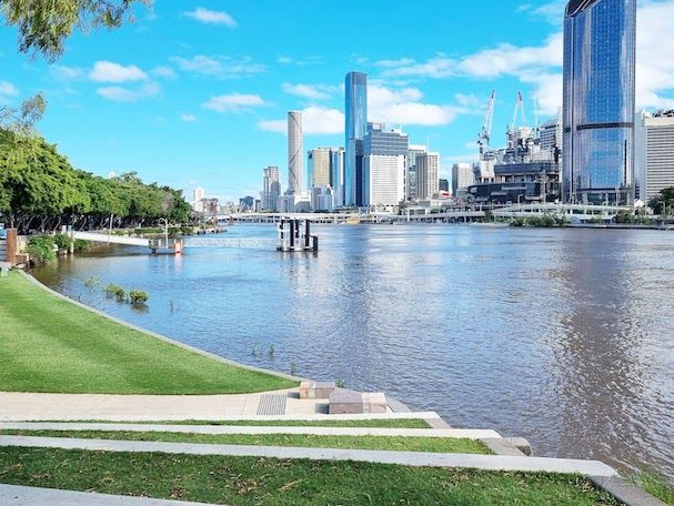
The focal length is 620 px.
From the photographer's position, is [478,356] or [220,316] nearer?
[478,356]

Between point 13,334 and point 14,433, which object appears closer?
point 14,433

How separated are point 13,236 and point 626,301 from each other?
156 ft

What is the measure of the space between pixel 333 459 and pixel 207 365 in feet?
34.7

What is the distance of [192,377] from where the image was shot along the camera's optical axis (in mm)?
16455

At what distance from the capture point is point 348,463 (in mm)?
8185

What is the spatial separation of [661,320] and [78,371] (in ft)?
89.2

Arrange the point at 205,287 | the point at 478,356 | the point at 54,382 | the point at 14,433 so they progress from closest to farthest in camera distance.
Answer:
the point at 14,433
the point at 54,382
the point at 478,356
the point at 205,287

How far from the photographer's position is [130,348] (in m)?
19.9

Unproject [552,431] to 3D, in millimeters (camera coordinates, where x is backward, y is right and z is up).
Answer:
(-14629, 5090, -4194)

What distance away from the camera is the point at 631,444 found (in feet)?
45.5

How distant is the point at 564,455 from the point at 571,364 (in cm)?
911

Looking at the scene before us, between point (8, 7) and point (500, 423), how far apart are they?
13341 mm

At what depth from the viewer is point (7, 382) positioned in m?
15.0

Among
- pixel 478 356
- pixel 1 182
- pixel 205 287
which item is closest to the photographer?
pixel 478 356

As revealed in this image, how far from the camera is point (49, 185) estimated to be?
210 ft

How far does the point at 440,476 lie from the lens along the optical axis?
7.89 metres

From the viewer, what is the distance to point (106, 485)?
290 inches

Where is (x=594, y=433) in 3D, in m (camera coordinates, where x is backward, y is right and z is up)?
(-14.52, 6.05, -4.22)

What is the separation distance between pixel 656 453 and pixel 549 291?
30.8m

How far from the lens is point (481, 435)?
10.6 metres

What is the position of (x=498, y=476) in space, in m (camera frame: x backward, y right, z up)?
(-7.99, 2.07, -2.86)
